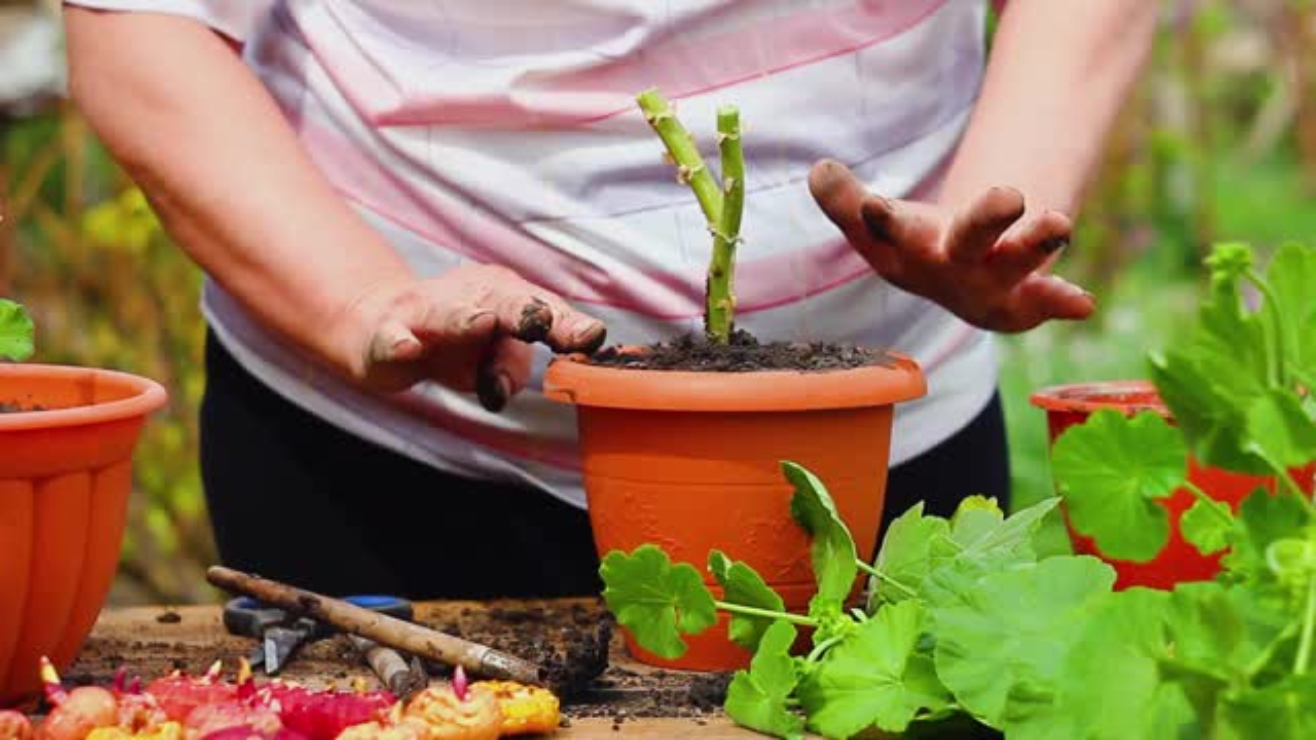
Guess how far the black trousers is from the lens. Roughly is fine. The depth is 1.8 m.
What is the depth value of the garden pruning shears? Roughly is fine. I'd say 1.6 m.
Could you estimate how far the terracotta plant pot at pixel (730,467) is from the camera? Roughly is fine. The depth is 1.5 m.
